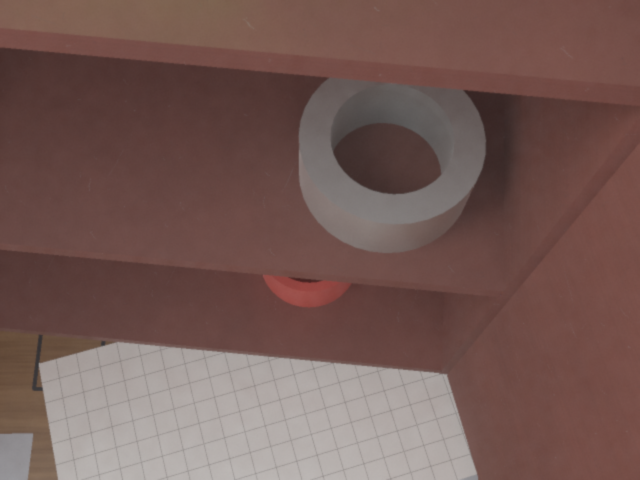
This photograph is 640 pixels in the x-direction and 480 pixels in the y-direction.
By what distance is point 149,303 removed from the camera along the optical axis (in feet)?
2.412

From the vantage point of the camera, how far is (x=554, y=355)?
452 millimetres

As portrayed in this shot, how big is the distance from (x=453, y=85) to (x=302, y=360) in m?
0.476

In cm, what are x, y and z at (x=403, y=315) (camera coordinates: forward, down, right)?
(73.6, 7.0, 7.8)

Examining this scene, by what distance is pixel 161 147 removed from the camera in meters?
0.531

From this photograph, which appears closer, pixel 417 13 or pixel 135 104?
pixel 417 13

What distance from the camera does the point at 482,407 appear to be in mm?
629

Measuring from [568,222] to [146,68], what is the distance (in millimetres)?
313

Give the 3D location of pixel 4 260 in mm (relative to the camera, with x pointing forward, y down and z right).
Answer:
(748, 19, -298)

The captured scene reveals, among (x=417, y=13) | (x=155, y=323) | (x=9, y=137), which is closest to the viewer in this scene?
(x=417, y=13)

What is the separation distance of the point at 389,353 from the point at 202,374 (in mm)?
172

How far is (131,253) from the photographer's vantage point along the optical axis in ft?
1.650

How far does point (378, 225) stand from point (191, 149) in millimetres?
147

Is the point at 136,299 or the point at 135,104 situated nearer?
the point at 135,104

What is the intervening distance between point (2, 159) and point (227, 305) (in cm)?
27.0

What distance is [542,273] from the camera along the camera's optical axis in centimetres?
44.3

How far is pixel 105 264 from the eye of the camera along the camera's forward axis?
2.455ft

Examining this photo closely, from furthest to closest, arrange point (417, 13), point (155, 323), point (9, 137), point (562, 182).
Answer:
point (155, 323) → point (9, 137) → point (562, 182) → point (417, 13)

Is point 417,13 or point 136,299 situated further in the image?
point 136,299

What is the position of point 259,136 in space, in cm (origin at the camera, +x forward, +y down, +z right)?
(53.6, -7.0, -4.1)

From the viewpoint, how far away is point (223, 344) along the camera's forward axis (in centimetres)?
72.3

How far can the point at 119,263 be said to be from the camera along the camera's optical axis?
2.457 feet

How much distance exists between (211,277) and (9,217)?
0.260 m
